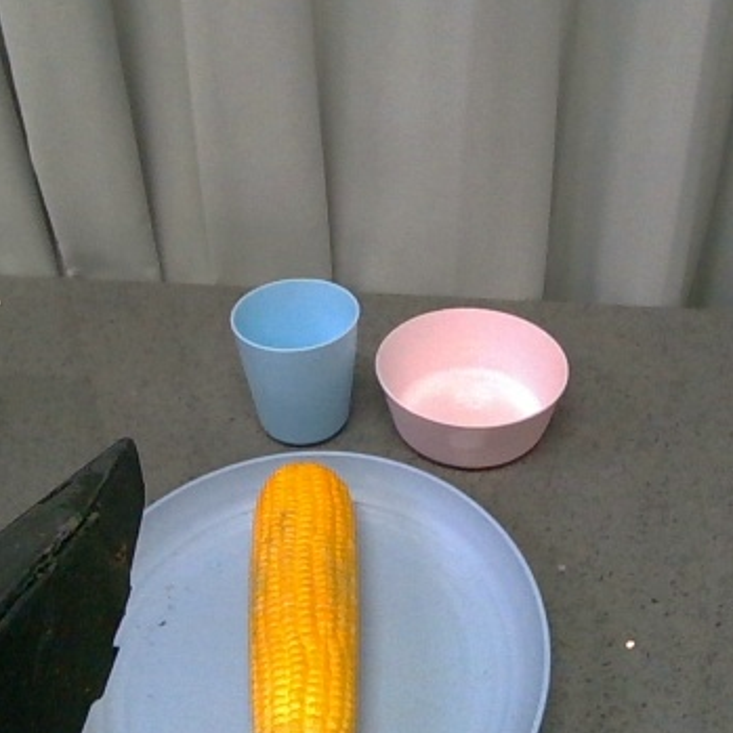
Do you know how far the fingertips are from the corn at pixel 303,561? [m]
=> roughly 0.312 meters
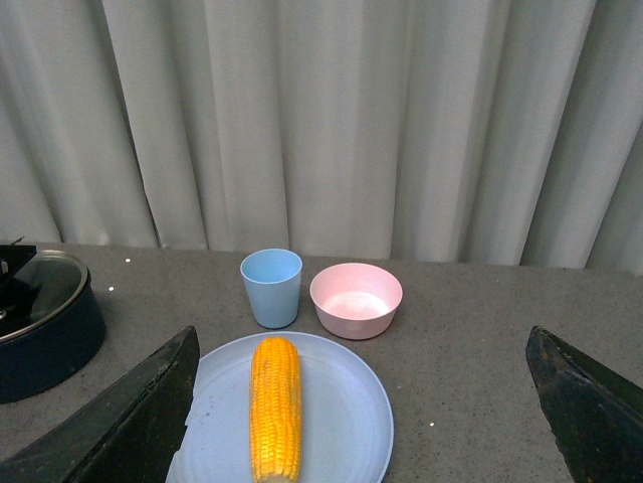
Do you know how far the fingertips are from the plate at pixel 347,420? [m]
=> roughly 0.336 meters
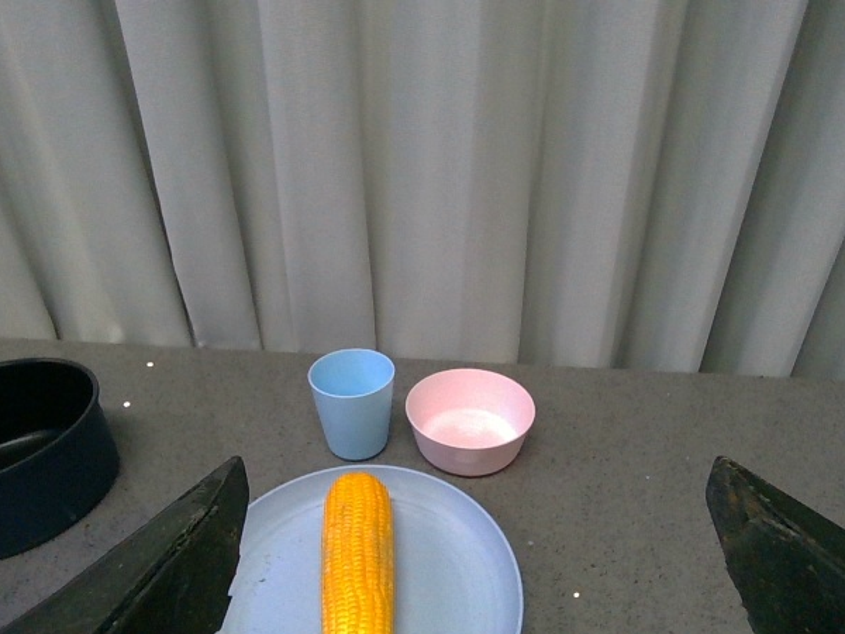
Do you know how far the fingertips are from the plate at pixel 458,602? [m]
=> roughly 0.330 meters
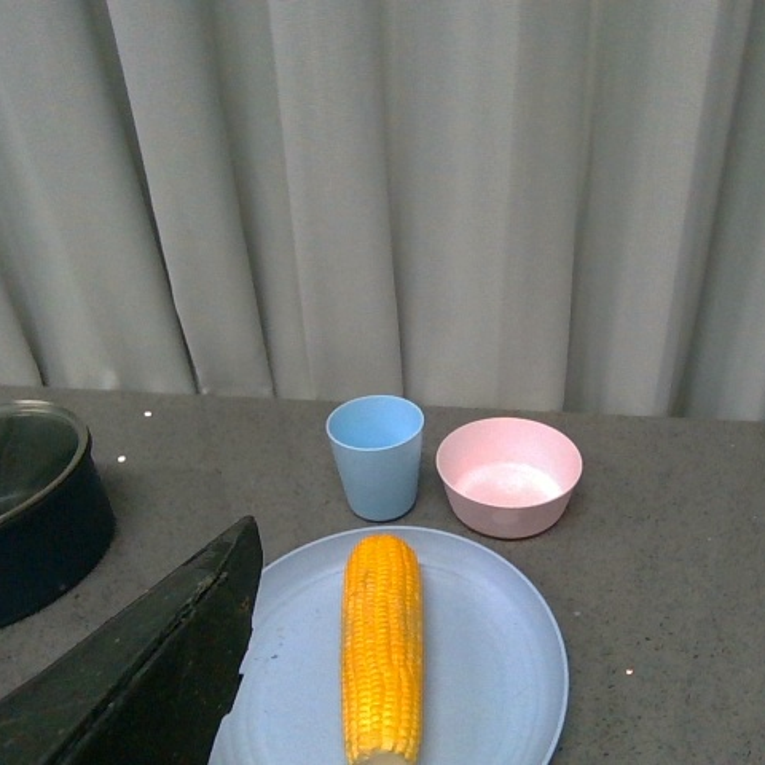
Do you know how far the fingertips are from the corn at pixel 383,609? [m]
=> roughly 0.312 meters
